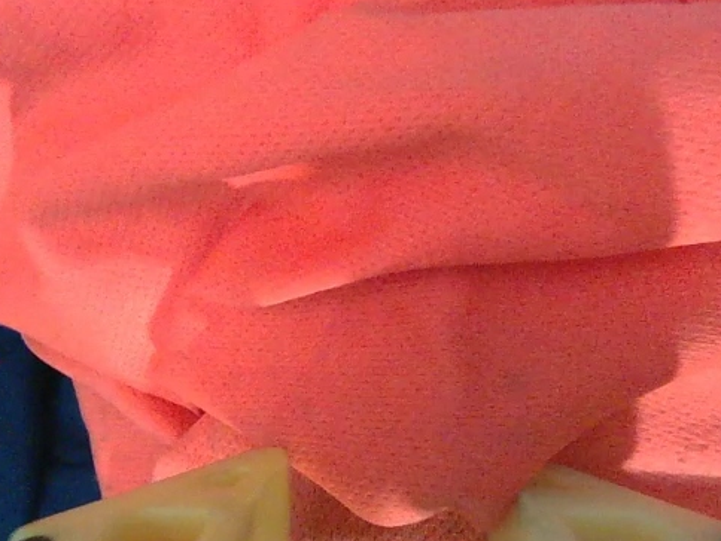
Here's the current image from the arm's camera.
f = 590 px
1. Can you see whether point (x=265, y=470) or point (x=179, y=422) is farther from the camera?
Point (x=179, y=422).
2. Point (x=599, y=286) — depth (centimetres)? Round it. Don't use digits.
Eight centimetres.
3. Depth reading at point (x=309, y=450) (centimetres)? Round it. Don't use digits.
Eight centimetres.
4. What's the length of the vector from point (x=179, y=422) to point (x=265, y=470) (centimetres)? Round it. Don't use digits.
Four centimetres.
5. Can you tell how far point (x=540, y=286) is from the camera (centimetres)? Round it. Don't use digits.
Eight centimetres.
